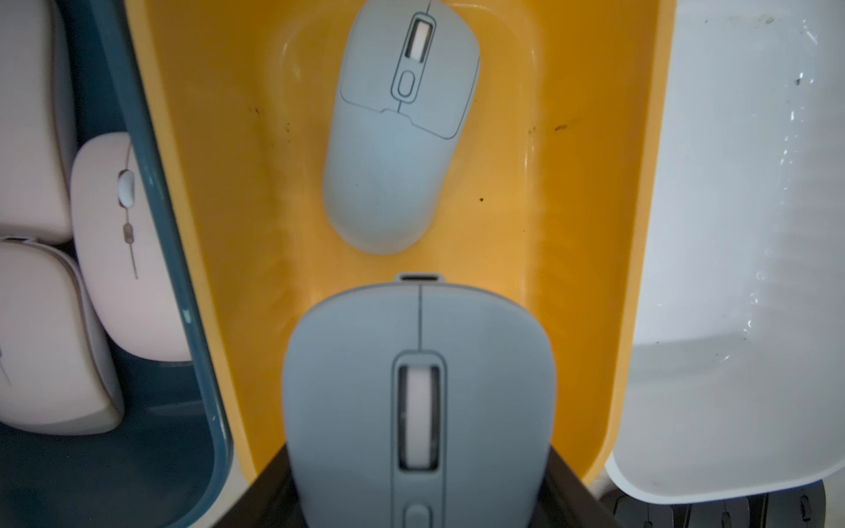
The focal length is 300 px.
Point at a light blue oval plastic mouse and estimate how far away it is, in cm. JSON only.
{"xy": [412, 59], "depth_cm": 11.5}
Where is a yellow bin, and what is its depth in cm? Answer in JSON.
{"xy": [535, 233], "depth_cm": 16.7}
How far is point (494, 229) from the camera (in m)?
0.168
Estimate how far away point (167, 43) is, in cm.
8.9
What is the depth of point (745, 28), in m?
0.156
